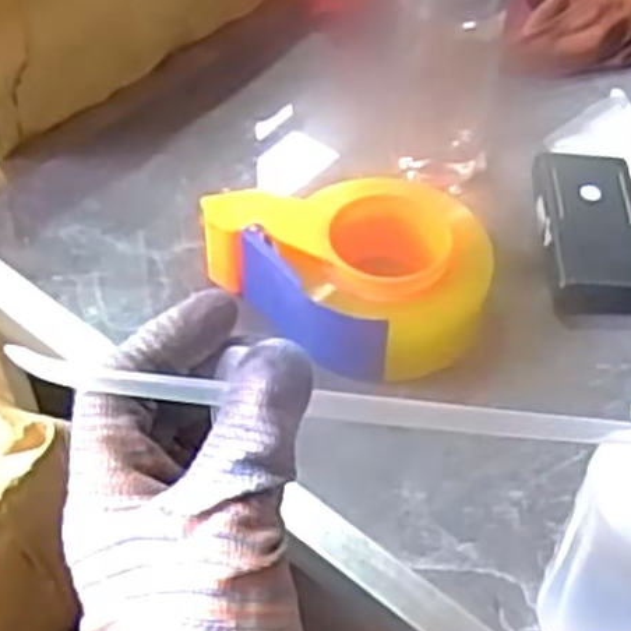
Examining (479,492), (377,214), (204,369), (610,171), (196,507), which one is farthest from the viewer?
(610,171)

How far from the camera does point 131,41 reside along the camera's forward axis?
779mm

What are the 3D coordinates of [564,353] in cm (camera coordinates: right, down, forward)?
(15.8, 2.4, 64.2)

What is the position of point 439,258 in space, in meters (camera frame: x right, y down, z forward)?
(0.076, -0.035, 0.632)

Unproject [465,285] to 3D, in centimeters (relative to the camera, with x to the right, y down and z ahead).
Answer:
(9.2, -1.8, 62.8)

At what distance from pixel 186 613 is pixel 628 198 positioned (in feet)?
1.715

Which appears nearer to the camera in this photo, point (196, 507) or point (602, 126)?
point (196, 507)

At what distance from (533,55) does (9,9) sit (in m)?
0.390

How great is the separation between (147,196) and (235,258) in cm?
13.2

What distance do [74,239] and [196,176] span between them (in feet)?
0.329

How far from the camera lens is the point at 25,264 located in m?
0.692

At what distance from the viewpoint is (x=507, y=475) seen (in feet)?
1.912

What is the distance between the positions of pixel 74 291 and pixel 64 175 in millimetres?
108

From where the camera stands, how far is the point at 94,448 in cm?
30.3

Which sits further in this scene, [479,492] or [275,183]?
[275,183]

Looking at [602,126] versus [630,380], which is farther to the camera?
[602,126]

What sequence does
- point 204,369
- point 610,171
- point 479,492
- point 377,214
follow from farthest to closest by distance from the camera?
1. point 610,171
2. point 377,214
3. point 479,492
4. point 204,369

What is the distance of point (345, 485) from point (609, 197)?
28.4cm

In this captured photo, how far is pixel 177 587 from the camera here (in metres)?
0.278

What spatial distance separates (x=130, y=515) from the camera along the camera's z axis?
0.958 ft

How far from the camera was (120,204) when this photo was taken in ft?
2.408

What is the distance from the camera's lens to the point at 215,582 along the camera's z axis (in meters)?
0.275

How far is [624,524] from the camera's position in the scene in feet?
1.378
